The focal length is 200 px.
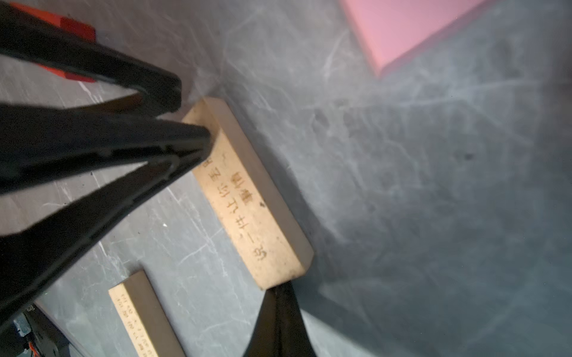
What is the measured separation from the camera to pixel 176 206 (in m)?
0.118

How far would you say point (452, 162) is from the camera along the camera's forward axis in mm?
62

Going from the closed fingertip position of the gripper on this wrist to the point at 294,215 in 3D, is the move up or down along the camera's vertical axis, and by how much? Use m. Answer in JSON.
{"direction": "up", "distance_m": 0.033}

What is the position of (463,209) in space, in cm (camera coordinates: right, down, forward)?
(5.8, 1.1, 6.4)

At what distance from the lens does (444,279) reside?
0.069 meters

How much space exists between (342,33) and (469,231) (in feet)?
0.241

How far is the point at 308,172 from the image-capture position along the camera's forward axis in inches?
3.21

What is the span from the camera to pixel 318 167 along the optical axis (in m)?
0.080

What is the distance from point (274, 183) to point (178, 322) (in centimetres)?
12.9

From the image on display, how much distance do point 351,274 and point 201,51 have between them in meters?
0.112

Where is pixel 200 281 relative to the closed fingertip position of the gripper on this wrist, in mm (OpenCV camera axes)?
(-48, 12, 28)

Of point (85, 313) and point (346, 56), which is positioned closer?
point (346, 56)

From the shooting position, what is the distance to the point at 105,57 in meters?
0.067

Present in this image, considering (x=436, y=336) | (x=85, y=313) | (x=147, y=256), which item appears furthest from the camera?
(x=85, y=313)

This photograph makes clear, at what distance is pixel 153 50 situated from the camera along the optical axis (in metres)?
0.103

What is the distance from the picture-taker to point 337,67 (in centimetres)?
7.0

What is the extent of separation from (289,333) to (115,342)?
230 millimetres

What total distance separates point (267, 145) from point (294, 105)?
0.019 metres

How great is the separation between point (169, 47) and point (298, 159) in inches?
3.24

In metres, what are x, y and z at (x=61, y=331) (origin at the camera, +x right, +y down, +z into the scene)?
(-0.273, 0.186, 0.250)

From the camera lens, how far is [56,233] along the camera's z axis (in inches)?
2.42

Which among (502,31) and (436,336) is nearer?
(502,31)

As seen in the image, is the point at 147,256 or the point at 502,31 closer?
the point at 502,31

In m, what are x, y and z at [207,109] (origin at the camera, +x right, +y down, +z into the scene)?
(-0.028, -0.023, 0.078)

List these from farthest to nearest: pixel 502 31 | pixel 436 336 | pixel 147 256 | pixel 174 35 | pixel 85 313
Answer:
1. pixel 85 313
2. pixel 147 256
3. pixel 174 35
4. pixel 436 336
5. pixel 502 31

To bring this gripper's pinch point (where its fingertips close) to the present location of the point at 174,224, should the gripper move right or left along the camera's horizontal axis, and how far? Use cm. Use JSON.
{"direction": "left", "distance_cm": 6.3}

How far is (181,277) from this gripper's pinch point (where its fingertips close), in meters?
0.073
